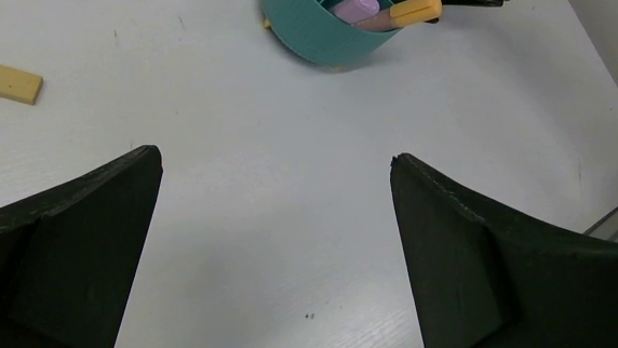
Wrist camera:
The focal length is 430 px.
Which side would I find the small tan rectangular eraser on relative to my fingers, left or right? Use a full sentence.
With the gripper as reference, the small tan rectangular eraser sits to the left.
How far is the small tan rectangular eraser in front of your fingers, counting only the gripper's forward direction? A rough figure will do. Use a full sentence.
In the pointing direction, the distance still to close between the jaws and the small tan rectangular eraser is 0.14 m.
